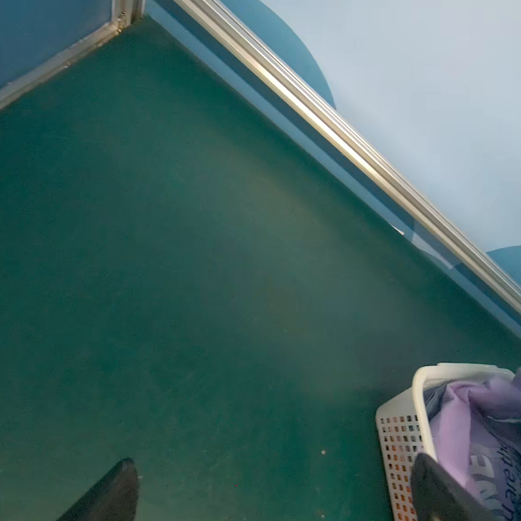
| fingers to the lavender t-shirt @ (467, 418) forward along the tool axis (millimeters) | 177 |
| the lavender t-shirt @ (467, 418) left/right of gripper | right |
